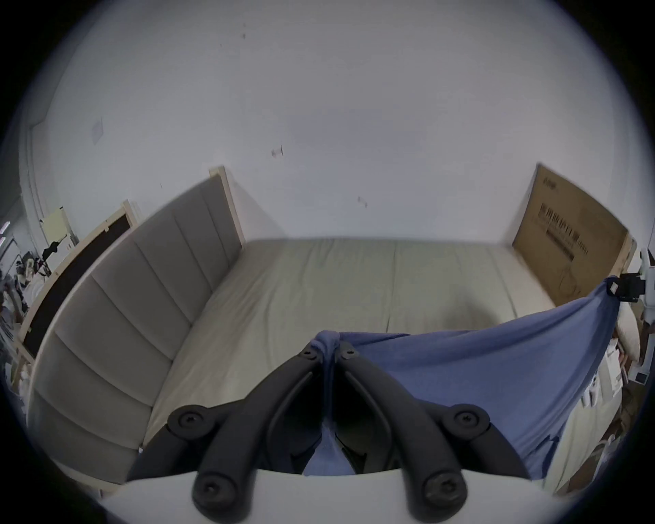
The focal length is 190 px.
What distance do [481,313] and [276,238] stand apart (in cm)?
90.0

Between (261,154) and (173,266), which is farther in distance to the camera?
(261,154)

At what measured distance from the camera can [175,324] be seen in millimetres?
456

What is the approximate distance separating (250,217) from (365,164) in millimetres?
566

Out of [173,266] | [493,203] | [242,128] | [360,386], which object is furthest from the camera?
[493,203]

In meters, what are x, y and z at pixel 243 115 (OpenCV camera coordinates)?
(-0.330, -0.574, 0.567)

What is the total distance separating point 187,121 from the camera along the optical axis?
553mm

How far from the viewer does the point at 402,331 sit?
49.0 centimetres

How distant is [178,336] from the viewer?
0.461 m

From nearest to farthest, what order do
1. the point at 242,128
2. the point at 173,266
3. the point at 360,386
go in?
the point at 360,386 → the point at 173,266 → the point at 242,128

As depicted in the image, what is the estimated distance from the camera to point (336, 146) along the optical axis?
642mm

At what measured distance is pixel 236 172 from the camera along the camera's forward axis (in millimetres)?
722

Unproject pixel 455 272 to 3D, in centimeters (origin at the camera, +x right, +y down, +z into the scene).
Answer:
(49.5, 3.8, 65.0)

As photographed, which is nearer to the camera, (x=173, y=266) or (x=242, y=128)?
(x=173, y=266)

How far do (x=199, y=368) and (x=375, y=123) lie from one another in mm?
972

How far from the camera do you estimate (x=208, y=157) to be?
0.675 meters

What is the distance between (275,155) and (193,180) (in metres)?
0.448

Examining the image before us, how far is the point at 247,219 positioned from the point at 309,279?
46.3 cm

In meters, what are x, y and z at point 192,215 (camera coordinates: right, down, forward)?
(-0.456, -0.161, 0.539)

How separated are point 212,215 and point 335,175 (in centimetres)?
50.2

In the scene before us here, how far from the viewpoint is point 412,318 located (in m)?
0.517

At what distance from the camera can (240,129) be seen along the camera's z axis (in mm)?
604

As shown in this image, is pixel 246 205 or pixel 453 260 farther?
pixel 246 205
